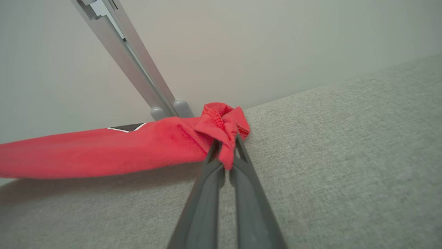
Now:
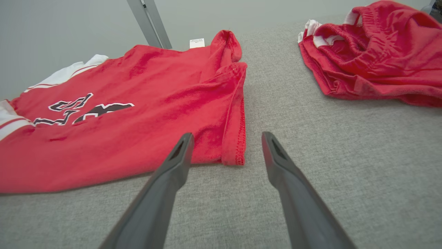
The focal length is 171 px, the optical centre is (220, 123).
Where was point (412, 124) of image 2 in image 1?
out of view
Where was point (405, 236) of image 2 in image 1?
out of view
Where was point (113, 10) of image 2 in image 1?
[92, 66]
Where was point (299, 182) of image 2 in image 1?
on the gripper
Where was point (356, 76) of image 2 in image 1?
out of view
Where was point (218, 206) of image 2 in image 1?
out of view
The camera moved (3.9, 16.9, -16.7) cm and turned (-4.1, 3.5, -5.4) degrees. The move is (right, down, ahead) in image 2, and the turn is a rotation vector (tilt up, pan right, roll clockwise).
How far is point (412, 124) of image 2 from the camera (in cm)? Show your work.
Match in image 1: out of view, so can't triangulate
Depth ≈ 14.0 cm
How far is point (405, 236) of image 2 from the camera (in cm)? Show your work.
Match in image 1: out of view, so can't triangulate
Depth ≈ 9.7 cm
